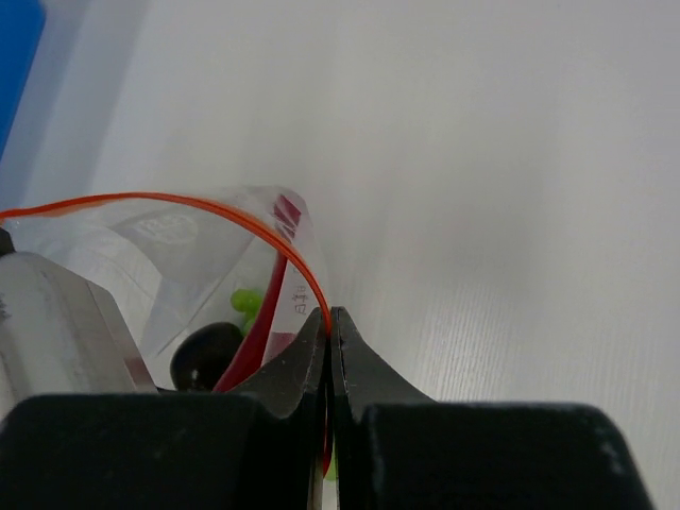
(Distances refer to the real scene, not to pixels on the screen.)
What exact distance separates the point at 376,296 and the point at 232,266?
12.0 centimetres

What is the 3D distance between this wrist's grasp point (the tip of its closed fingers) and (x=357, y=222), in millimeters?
200

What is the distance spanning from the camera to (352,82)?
1.158 ft

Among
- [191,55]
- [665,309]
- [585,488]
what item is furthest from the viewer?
[191,55]

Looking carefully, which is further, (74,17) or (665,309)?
(74,17)

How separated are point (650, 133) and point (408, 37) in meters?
0.212

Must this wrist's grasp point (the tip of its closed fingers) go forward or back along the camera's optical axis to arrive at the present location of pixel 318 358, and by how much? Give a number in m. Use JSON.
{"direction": "back", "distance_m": 0.052}

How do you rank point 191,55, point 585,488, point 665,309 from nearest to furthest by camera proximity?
1. point 585,488
2. point 665,309
3. point 191,55

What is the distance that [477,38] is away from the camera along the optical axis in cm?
34.9

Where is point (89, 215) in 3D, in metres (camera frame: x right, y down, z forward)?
(-0.218, -0.038, 0.360)

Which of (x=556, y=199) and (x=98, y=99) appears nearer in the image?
(x=556, y=199)

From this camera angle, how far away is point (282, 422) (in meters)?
0.043

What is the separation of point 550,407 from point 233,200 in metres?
0.338

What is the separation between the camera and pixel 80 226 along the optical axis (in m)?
0.360

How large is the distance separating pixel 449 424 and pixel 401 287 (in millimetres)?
304

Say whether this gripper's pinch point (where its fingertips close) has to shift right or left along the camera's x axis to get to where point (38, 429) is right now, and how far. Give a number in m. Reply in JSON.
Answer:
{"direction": "left", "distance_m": 0.020}

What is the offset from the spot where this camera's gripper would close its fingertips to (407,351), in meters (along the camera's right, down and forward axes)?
(0.057, 0.053, 0.181)

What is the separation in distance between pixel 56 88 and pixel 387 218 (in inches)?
12.61

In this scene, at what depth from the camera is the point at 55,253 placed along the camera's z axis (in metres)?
0.362

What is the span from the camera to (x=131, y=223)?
354 millimetres

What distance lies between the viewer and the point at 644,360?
316 mm

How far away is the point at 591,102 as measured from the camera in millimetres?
337

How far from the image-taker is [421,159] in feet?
1.124

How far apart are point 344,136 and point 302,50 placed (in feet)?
0.285

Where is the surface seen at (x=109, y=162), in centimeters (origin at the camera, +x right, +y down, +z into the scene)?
(-20.2, -8.5, 36.2)

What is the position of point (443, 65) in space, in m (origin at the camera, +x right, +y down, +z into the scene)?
(0.087, -0.163, 0.349)
